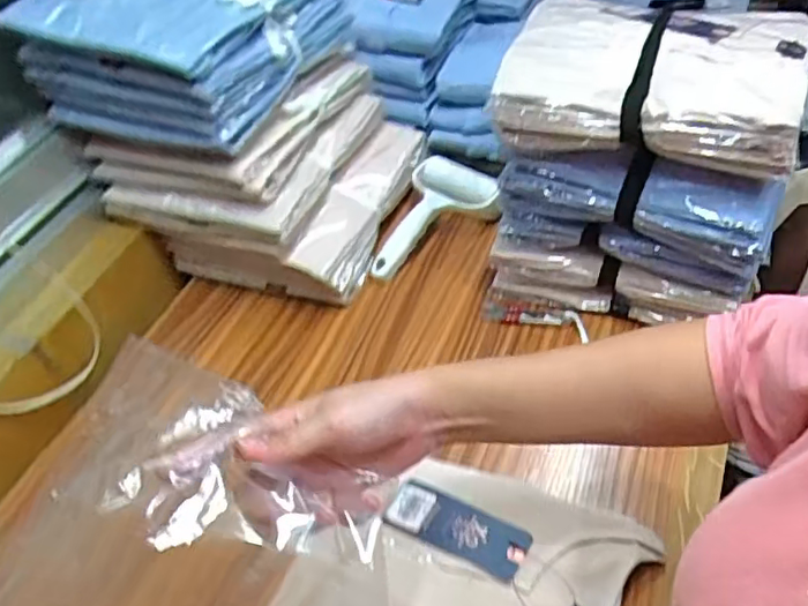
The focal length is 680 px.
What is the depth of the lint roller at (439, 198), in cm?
79.8
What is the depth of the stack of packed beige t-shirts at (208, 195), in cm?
77.6
